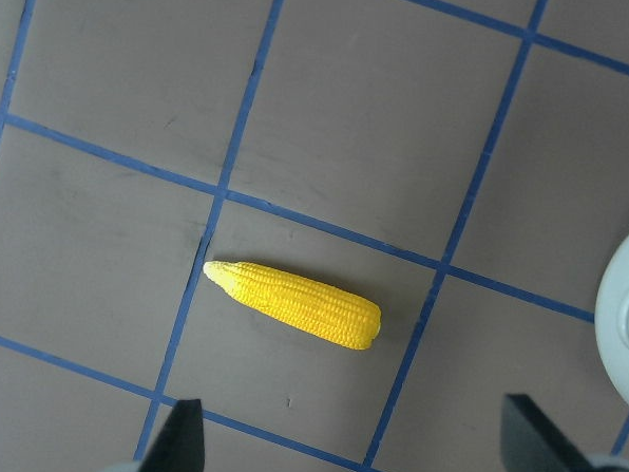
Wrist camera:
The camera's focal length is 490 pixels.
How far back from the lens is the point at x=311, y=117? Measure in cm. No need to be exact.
I'd say 49 centimetres.

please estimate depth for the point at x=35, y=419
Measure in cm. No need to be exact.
Estimated at 55 centimetres.

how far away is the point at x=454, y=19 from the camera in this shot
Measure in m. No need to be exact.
The depth is 0.47 metres.

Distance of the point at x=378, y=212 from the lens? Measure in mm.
Estimated at 495 millimetres.

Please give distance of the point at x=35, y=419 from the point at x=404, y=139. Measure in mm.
About 507 millimetres.

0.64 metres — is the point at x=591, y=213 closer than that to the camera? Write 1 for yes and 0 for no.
1

